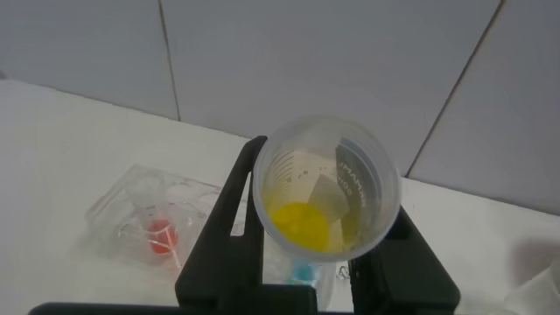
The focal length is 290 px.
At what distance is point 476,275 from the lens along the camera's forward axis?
333mm

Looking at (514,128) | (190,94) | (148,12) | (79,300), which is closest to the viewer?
(79,300)

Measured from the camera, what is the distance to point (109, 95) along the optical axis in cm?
52.0

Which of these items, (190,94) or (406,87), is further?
(190,94)

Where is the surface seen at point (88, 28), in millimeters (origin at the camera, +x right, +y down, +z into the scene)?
(-296, -207, 440)

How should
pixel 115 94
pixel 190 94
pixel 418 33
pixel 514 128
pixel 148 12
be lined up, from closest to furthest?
pixel 418 33
pixel 514 128
pixel 148 12
pixel 190 94
pixel 115 94

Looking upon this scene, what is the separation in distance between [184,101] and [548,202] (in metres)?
0.58

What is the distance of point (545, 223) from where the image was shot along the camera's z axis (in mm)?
400

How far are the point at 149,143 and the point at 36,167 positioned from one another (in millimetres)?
160

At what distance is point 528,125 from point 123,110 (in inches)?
24.56

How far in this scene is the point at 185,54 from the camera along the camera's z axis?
422 millimetres

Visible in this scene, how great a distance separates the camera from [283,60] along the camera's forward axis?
38.5 cm

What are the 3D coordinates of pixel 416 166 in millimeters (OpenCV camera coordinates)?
(213, 9, 433)

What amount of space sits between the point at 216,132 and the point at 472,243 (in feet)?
1.36

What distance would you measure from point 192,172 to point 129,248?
0.14 m

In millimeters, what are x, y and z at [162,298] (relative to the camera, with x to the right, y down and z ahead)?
(-118, 141, 288)

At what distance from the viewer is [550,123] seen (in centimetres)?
34.1

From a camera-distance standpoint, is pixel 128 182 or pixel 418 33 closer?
pixel 418 33

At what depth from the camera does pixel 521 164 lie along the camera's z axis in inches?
15.11

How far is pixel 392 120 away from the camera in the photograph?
396 mm

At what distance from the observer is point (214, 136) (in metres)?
0.49

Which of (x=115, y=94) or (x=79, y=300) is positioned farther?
(x=115, y=94)

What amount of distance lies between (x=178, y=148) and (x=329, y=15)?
0.30 meters
